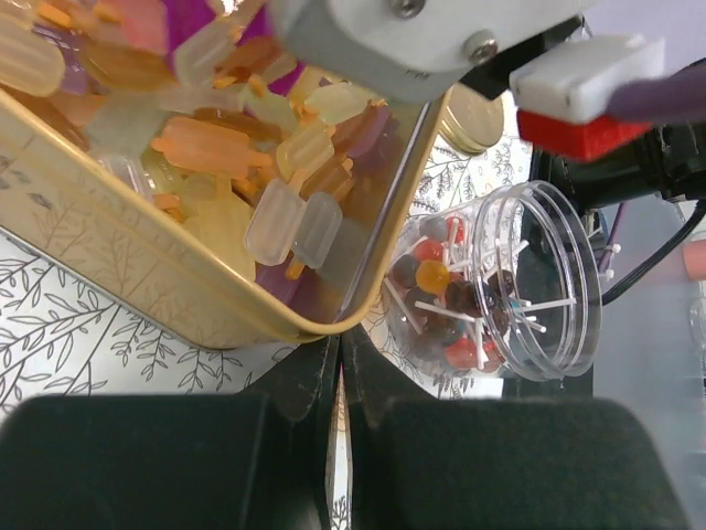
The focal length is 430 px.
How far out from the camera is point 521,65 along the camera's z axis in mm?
81

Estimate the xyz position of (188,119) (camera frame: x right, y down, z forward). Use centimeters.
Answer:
(-4.4, -4.2, 12.1)

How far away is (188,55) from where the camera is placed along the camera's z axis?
109mm

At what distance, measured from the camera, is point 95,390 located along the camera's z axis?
0.115m

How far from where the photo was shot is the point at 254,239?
4.99 inches

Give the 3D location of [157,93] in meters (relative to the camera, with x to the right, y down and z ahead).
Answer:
(-0.050, -0.047, 0.115)

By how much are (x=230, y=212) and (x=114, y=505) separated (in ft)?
0.343

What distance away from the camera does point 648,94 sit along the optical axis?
0.066 meters

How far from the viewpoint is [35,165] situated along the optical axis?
7.9 cm

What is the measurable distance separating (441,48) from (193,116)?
0.077 meters

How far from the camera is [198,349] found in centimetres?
13.6

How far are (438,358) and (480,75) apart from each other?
137 millimetres

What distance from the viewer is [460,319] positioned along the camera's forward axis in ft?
0.590

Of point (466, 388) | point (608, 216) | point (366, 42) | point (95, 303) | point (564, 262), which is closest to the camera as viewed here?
point (366, 42)

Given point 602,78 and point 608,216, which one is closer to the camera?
point 602,78

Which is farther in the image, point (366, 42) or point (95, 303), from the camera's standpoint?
point (95, 303)

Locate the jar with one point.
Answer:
(519, 287)

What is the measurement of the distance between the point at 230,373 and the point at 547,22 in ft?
0.410
